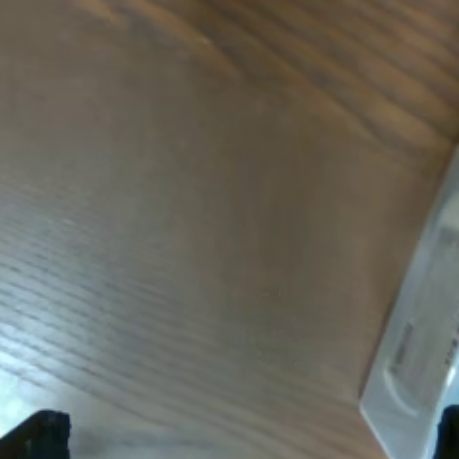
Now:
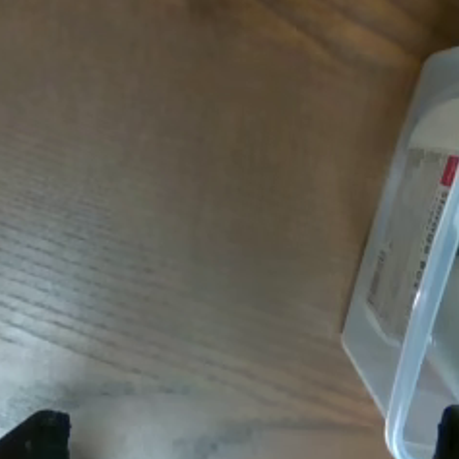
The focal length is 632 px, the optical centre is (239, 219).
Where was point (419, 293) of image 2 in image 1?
[453, 371]
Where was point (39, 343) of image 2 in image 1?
[66, 389]
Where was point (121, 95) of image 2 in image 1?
[170, 156]
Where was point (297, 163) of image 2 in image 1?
[330, 232]
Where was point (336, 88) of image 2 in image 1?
[372, 164]
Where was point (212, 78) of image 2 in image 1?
[257, 146]
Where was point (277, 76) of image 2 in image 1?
[319, 149]
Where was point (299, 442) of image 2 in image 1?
out of view
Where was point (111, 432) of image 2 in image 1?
out of view
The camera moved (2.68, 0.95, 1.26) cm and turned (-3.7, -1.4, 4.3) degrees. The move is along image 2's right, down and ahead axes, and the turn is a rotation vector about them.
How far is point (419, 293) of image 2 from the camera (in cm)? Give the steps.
Same point in image 1: (453, 371)
Lens distortion: small
Without the rotation = (453, 371) rotated by (3.7, 1.4, -4.3) degrees = (477, 313)
Shift in x = 477 − 419 = 58 px
Pixels from centre = 477 − 239 = 238 px
Depth = (focal length × move right − pixels from centre × move ahead) ÷ shift = (632 × 2.68 − 238 × 1.26) ÷ 58 = (1693.76 − 299.88) ÷ 58 = 1393.88 ÷ 58 = 24.0 cm
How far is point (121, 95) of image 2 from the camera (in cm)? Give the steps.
Same point in image 1: (170, 156)
Lens distortion: small
Without the rotation = (170, 156) rotated by (3.7, 1.4, -4.3) degrees = (179, 120)
Shift in x = 179 − 121 = 58 px
Pixels from centre = 179 − 239 = -60 px
Depth = (focal length × move right − pixels from centre × move ahead) ÷ shift = (632 × 2.68 − (-60) × 1.26) ÷ 58 = (1693.76 − (-75.6)) ÷ 58 = 1769.36 ÷ 58 = 30.5 cm
